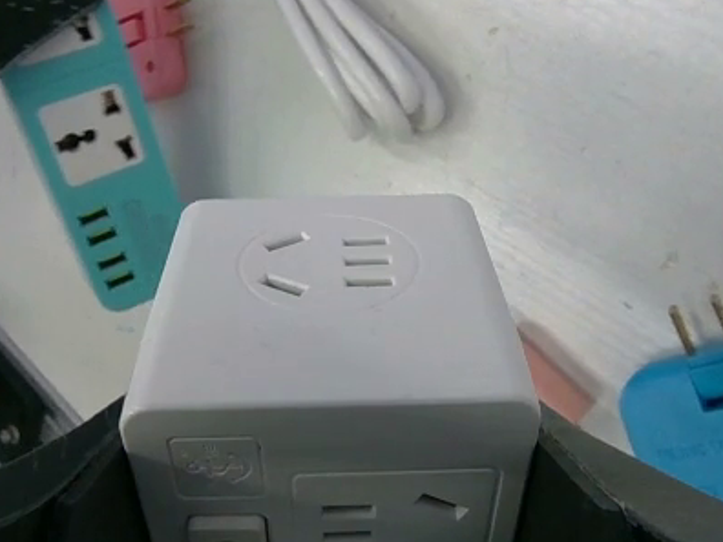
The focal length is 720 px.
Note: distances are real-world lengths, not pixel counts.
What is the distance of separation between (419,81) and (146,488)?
205 millimetres

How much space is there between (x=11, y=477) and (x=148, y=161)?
226 millimetres

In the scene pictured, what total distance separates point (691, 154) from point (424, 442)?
170 millimetres

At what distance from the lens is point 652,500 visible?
8.1cm

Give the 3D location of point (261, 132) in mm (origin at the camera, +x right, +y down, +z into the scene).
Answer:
(-46, -63, 331)

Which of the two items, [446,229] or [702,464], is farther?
[702,464]

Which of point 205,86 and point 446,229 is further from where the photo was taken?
point 205,86

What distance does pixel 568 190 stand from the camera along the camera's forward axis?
0.251 m

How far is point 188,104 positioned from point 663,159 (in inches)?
8.88

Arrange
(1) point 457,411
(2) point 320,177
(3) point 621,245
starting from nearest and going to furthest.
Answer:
(1) point 457,411 → (3) point 621,245 → (2) point 320,177

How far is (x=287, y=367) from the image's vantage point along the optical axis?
10.1 centimetres

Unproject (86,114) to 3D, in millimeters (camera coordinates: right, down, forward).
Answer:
(-108, -62, 281)

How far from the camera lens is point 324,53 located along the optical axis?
0.932 ft

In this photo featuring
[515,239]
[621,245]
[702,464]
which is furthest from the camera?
[515,239]

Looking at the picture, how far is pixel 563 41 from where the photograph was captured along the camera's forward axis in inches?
9.72

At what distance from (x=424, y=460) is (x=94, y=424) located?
51mm

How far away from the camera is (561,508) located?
3.69 inches

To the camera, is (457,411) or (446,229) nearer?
(457,411)

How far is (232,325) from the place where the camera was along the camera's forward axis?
0.356 feet

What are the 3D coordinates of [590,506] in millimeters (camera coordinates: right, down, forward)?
(26, 27, 82)

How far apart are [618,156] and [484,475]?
0.166m

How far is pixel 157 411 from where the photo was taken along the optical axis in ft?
0.314

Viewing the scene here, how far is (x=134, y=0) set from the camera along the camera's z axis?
1.140 feet
